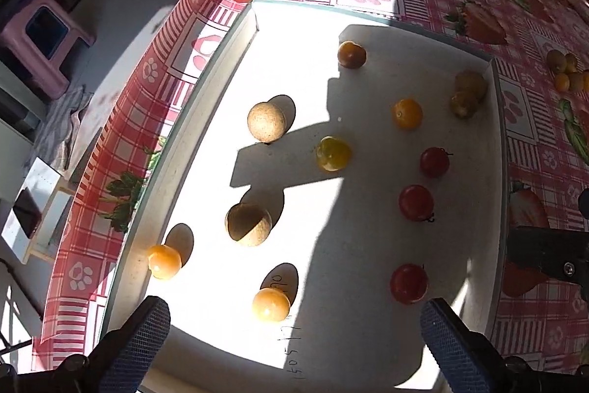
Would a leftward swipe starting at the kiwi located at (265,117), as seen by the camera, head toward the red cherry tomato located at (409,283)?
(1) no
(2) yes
1
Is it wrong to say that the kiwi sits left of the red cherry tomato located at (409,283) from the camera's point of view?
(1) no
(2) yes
1
